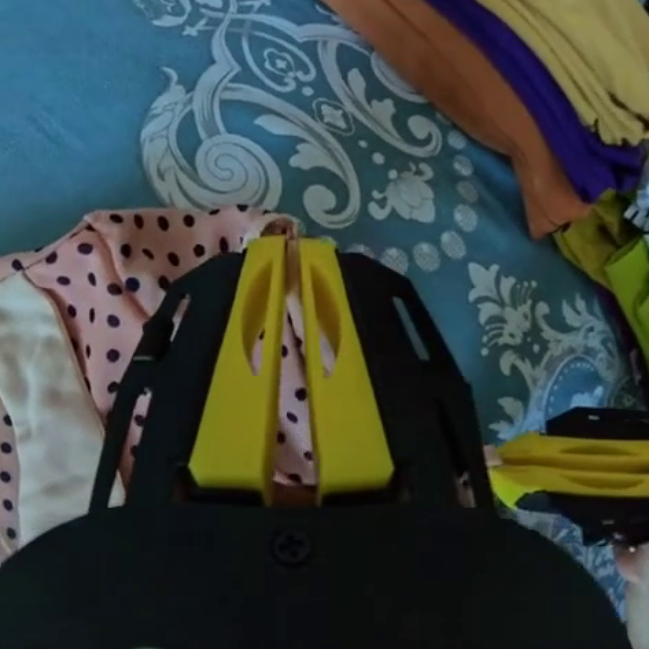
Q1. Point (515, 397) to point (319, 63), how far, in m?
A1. 0.338 m

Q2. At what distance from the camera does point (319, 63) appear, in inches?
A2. 11.1 in

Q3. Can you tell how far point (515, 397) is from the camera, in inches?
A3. 12.5 in

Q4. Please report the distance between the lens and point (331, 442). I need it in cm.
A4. 7.3 cm

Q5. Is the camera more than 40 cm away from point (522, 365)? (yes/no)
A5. No

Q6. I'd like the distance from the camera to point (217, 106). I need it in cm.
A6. 25.1 cm

